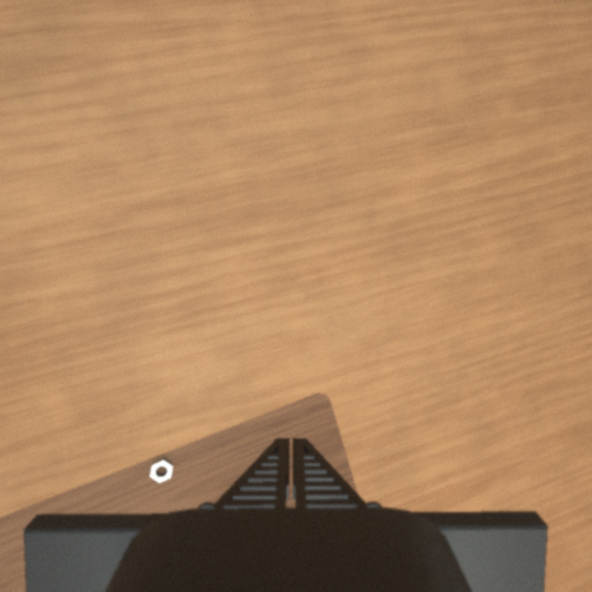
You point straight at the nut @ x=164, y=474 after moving 10.9 centimeters to the left and 14.0 centimeters down.
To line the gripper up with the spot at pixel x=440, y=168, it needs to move 14.1 centimeters to the right.
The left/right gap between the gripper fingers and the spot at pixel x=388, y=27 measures 8.8 centimeters to the right.
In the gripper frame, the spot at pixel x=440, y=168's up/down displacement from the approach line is 12.4 centimeters up.
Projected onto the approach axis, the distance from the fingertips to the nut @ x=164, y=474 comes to 23.1 centimeters.
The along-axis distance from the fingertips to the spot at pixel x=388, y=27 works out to 28.7 centimeters.
